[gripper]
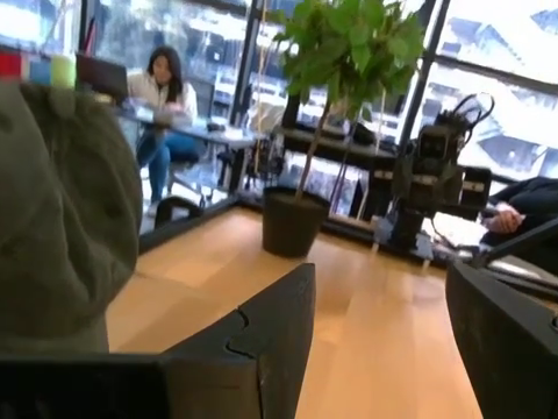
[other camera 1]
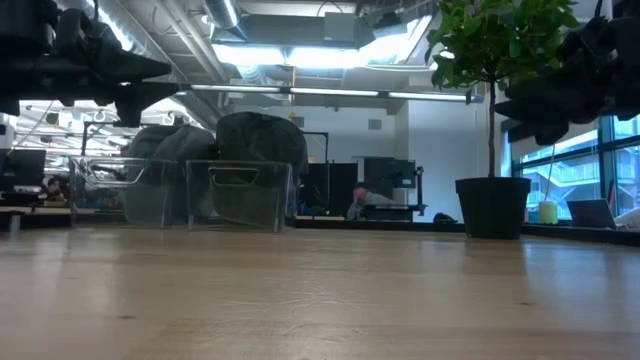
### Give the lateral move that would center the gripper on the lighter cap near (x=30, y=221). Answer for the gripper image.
left 14.5 cm

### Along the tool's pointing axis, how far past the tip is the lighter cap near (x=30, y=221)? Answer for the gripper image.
5.6 cm

